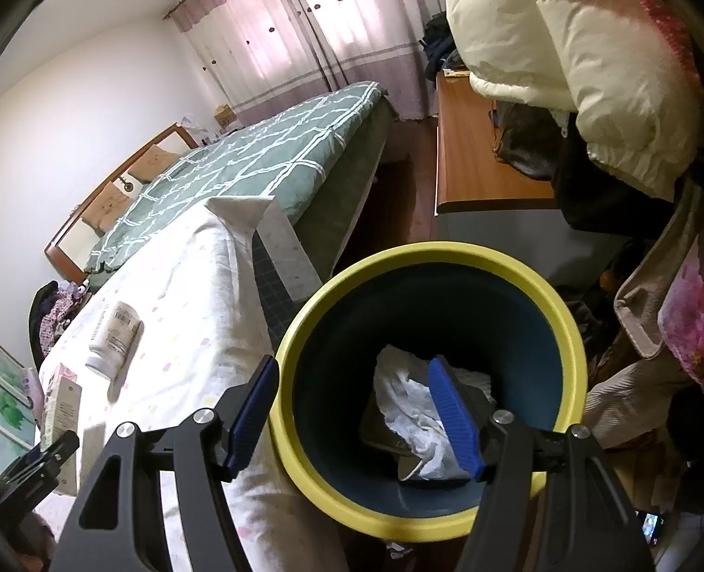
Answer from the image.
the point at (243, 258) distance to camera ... 0.3 metres.
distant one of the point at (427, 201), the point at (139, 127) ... The point at (139, 127).
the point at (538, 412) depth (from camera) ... 0.2 metres.
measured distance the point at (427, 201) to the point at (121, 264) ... 1.8 metres.
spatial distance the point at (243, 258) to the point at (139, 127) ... 3.0 metres.
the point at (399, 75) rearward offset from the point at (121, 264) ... 0.9 metres.
